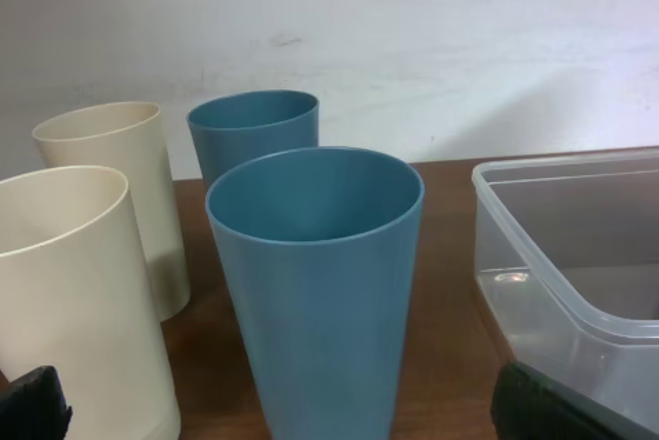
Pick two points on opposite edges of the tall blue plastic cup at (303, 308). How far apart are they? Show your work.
Physical size ≈ 7.5 cm
Endpoints: (233, 299), (405, 322)
Size in the image = √((405 − 233)² + (322 − 299)²) = 174 px
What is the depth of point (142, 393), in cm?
23.7
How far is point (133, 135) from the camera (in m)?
0.30
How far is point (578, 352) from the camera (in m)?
0.23
